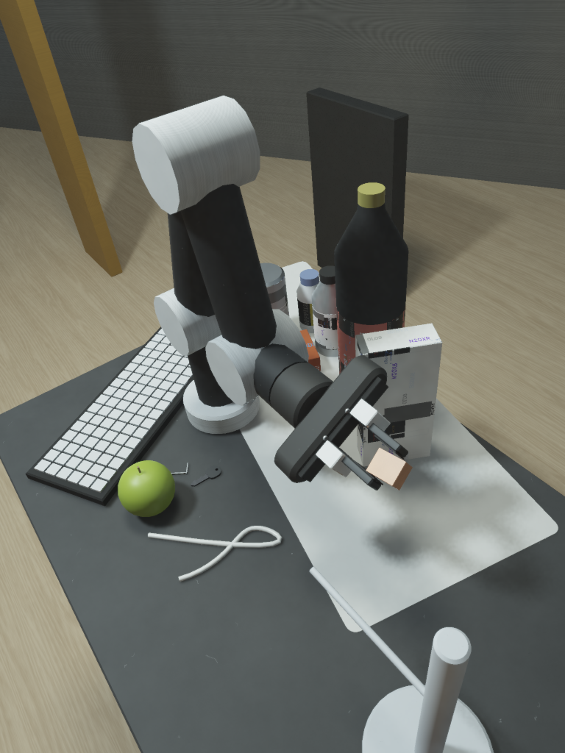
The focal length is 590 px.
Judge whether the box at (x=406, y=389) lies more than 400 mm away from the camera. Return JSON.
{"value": true}
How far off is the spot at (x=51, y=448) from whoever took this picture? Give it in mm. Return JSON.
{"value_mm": 814}
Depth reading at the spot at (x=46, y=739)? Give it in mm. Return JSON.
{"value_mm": 1226}
